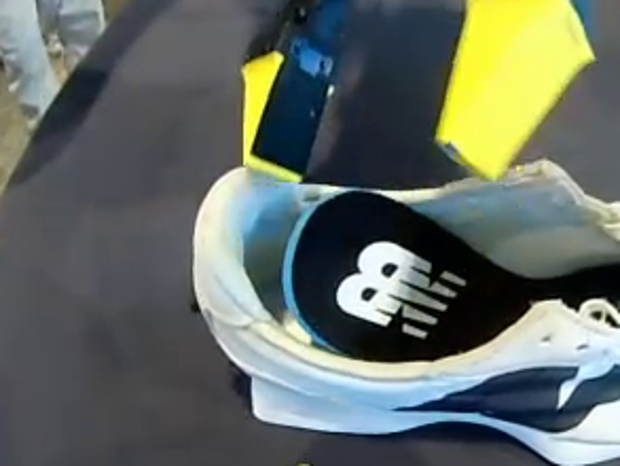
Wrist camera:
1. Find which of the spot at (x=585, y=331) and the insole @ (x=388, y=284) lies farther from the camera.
the insole @ (x=388, y=284)
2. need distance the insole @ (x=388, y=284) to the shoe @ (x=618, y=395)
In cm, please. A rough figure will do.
around 11 centimetres
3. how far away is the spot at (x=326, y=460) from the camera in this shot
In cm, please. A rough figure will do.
around 20 centimetres
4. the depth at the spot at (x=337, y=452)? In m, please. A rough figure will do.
around 0.20 metres
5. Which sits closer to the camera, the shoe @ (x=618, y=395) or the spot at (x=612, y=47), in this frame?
the shoe @ (x=618, y=395)
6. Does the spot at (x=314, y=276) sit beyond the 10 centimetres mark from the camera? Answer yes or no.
yes
